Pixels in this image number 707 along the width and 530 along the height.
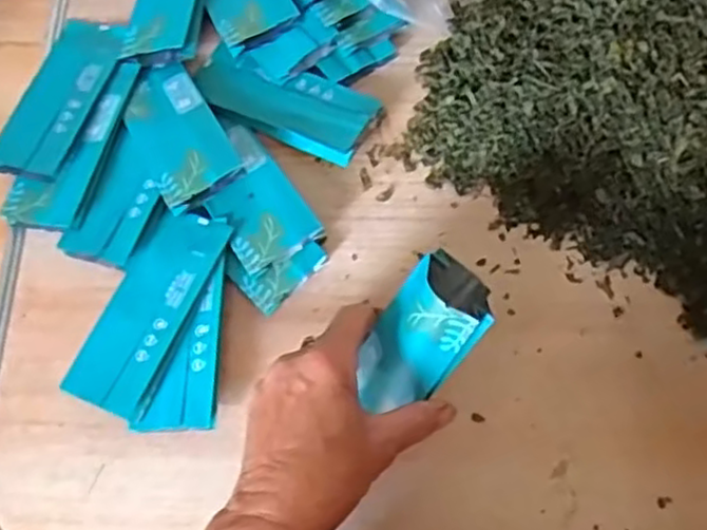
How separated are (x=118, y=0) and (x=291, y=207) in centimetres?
22.7

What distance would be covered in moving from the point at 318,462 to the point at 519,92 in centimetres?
27.5

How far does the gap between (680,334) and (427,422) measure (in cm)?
18.2

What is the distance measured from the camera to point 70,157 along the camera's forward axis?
505mm

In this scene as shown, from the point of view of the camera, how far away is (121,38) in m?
0.546

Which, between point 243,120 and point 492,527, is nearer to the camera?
point 492,527

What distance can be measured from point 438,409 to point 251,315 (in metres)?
0.145

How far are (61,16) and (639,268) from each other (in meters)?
0.452

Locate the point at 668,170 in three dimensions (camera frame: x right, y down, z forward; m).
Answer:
(0.182, -0.054, 0.434)

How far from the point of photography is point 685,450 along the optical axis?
1.457ft

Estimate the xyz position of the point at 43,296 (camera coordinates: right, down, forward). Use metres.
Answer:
(-0.201, 0.020, 0.490)

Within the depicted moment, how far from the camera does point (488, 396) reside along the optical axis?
457mm

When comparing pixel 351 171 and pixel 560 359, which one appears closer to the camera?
pixel 560 359

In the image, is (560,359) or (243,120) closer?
(560,359)

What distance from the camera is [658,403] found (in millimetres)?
452

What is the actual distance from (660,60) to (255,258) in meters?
0.270

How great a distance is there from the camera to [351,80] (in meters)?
0.535

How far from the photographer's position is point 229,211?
1.606 feet

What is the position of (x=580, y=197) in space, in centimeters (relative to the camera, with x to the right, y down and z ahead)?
(14.6, -4.3, 48.2)

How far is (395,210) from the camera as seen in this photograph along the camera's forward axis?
0.501m

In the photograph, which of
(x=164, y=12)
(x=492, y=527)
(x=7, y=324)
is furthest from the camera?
(x=164, y=12)

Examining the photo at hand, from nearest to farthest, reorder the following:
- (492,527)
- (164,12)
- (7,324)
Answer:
(492,527) < (7,324) < (164,12)

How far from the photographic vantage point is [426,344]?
0.378 meters
